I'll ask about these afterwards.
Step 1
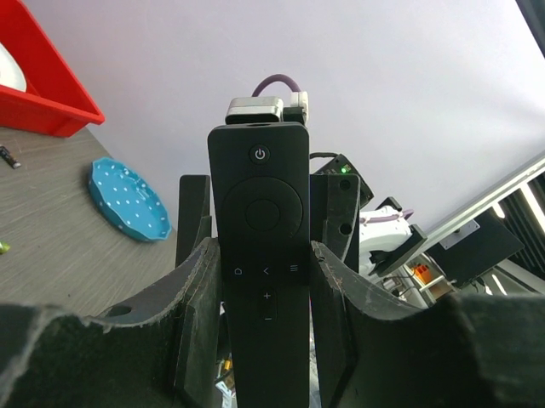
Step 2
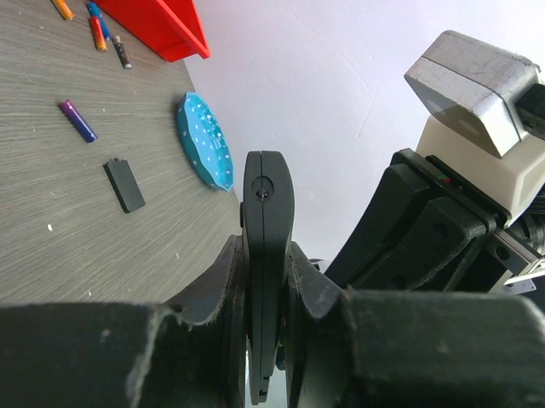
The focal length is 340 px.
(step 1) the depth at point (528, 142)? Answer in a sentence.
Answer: The camera sees point (528, 142) at a depth of 81.4 centimetres.
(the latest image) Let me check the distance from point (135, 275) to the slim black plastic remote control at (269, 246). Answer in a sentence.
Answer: Between point (135, 275) and the slim black plastic remote control at (269, 246), the distance is 28.8 centimetres.
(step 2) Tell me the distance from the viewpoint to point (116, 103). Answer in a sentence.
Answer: Looking through the camera, point (116, 103) is about 40.4 centimetres away.
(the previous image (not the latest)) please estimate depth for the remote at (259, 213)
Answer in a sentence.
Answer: The estimated depth of the remote at (259, 213) from the camera is 13.2 centimetres.
